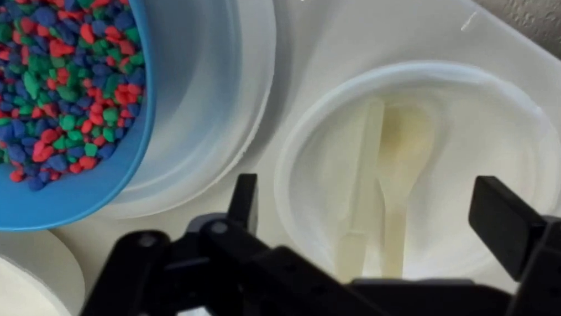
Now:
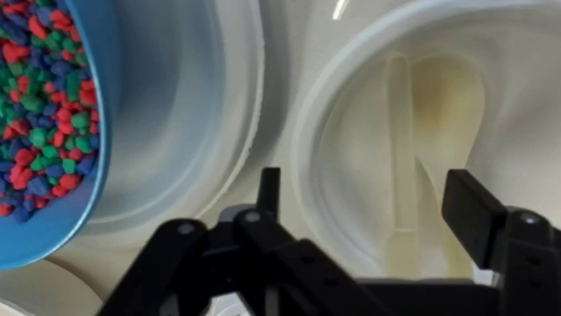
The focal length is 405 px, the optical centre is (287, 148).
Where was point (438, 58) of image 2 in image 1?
[405, 107]
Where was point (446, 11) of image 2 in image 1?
[419, 75]
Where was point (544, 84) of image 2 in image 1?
[478, 138]
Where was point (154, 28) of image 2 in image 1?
[177, 39]
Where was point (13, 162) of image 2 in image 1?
[37, 138]
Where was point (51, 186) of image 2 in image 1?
[69, 163]
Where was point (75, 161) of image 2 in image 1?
[97, 146]
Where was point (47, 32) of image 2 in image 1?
[96, 39]
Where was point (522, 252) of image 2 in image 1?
on the gripper
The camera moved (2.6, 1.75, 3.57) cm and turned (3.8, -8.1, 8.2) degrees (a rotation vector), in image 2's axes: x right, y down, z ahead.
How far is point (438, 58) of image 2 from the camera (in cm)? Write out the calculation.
Match in image 1: (405, 107)
Lens distortion: small
Without the rotation = (405, 107) rotated by (-3.8, 8.1, -8.2) degrees = (463, 111)
Shift in y = 111 − 58 = 53 px
Pixels from centre = 111 − 148 = -37 px
Depth = (focal length × move down − pixels from centre × move ahead) ÷ shift = (405 × 1.75 − (-37) × 3.57) ÷ 53 = (708.75 − (-132.09)) ÷ 53 = 840.84 ÷ 53 = 15.9 cm
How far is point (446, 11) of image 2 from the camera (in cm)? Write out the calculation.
Match in image 1: (419, 75)
Lens distortion: small
Without the rotation = (419, 75) rotated by (-3.8, 8.1, -8.2) degrees = (473, 76)
Shift in y = 76 − 11 = 65 px
Pixels from centre = 76 − 148 = -72 px
Depth = (focal length × move down − pixels from centre × move ahead) ÷ shift = (405 × 1.75 − (-72) × 3.57) ÷ 65 = (708.75 − (-257.04)) ÷ 65 = 965.79 ÷ 65 = 14.9 cm
